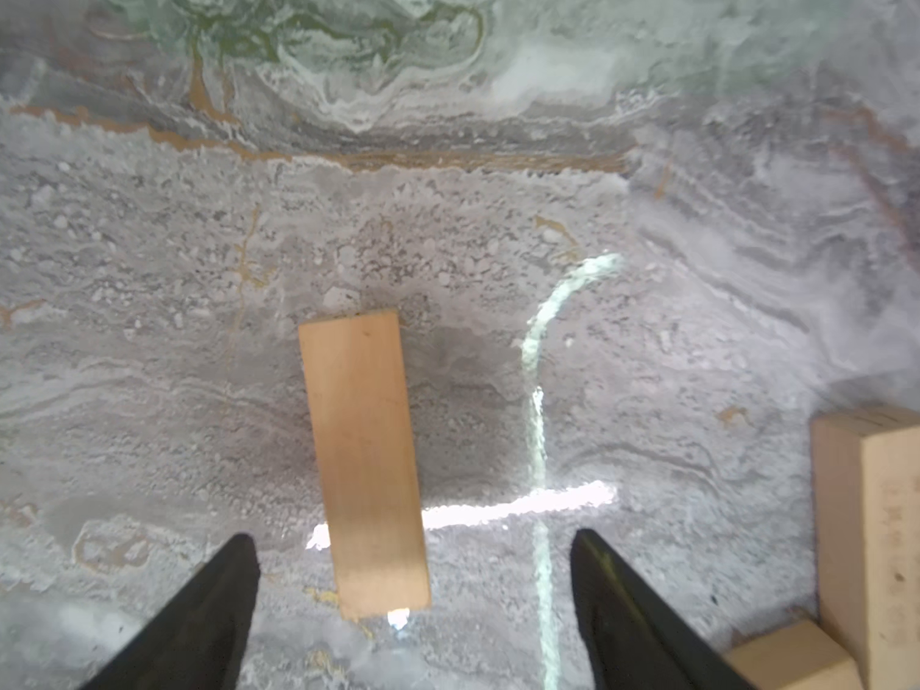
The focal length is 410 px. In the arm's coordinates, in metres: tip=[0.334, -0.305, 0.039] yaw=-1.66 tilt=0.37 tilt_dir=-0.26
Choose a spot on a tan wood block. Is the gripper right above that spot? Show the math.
Tan wood block: pixel (362, 459)
Going straight down, the gripper lands at: (412, 522)
Offset right in the image ≈ -0.012 m
Offset up in the image ≈ 0.016 m
Image right, in the arm's axes = (cos(yaw), sin(yaw)) = (cos(-1.66), sin(-1.66)) = (-0.089, -0.996)
Image up, in the arm's axes = (-sin(yaw), cos(yaw)) = (0.996, -0.089)
Move = offset right · image right + offset up · image up = -0.012 · (-0.089, -0.996) + 0.016 · (0.996, -0.089) = (0.017, 0.011) m
Goal = tip + move = (0.334, -0.305) + (0.017, 0.011) = (0.351, -0.294) m
Length of the move = √(0.017² + 0.011²) = 0.02025 m
Lined up (within 0.02 m)? 0.02025 ≥ 0.02, so no
